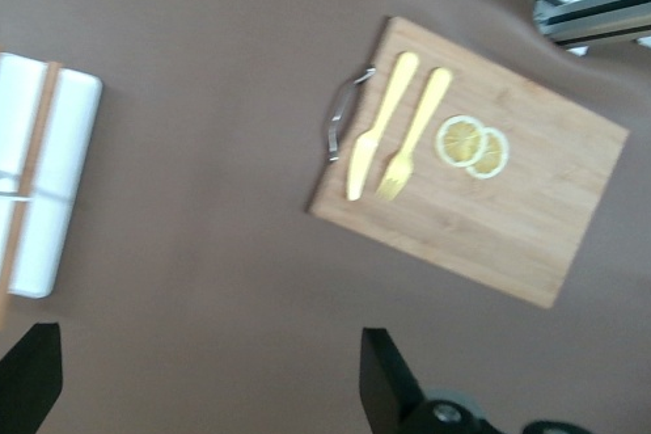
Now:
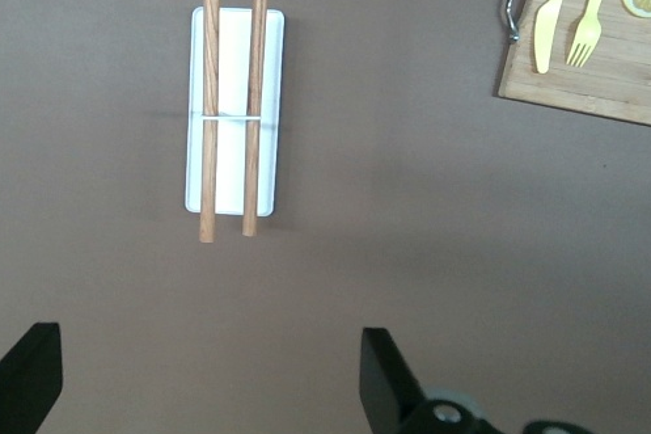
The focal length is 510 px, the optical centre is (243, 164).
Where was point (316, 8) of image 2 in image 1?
[138, 83]
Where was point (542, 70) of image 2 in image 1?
[353, 197]
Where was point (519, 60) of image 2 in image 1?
[333, 183]
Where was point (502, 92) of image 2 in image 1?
[313, 210]
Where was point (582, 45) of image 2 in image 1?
[393, 180]
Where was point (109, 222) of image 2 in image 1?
out of view
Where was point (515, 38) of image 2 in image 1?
[333, 159]
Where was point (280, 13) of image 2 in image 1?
[98, 80]
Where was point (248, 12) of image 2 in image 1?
[60, 71]
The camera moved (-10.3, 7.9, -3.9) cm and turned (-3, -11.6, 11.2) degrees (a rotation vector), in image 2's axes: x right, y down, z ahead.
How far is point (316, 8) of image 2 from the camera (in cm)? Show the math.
In image 1: (138, 83)
Lens distortion: small
With the camera's turn undone = (138, 83) rotated by (3, 11.6, -11.2) degrees = (226, 69)
Disparity in x = 226 - 316 = -90 px
Pixels from centre = 226 - 243 = -17 px
Depth = (focal length × move right - pixels from centre × move ahead) / disparity = (510 × (-10.3) - (-17) × (-3.9)) / (-90) = (-5253 - 66.3) / (-90) = -5319.3 / (-90) = 59.1 cm
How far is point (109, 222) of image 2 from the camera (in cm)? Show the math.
In image 1: out of view, so can't triangulate
Depth by eye ≈ 63.0 cm
